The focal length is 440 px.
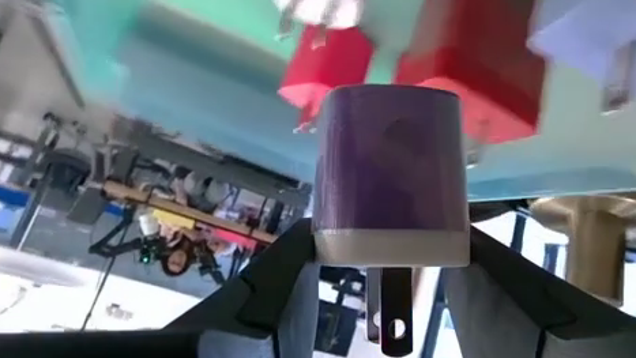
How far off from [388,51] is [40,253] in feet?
11.937

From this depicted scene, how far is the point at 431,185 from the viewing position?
8.4 centimetres

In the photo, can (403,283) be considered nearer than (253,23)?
Yes

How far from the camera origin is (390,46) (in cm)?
23.2

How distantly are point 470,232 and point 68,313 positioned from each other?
3.744 metres

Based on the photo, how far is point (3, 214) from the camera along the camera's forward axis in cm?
322.5

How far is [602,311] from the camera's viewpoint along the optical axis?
5.9 cm

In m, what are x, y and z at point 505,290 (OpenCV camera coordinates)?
(0.029, 0.017, 0.067)

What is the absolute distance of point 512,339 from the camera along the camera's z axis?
66 mm

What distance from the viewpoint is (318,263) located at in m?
0.079

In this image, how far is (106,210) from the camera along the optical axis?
293.5 centimetres

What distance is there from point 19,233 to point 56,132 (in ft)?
2.534

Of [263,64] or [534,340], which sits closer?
[534,340]

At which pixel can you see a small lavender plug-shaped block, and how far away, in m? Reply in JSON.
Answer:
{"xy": [390, 174], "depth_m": 0.085}

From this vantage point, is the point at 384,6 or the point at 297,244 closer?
the point at 297,244

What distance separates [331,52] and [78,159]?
3.316m

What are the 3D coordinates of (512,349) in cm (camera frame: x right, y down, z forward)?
(3.0, 2.6, 6.6)

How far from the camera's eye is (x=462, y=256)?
0.082m
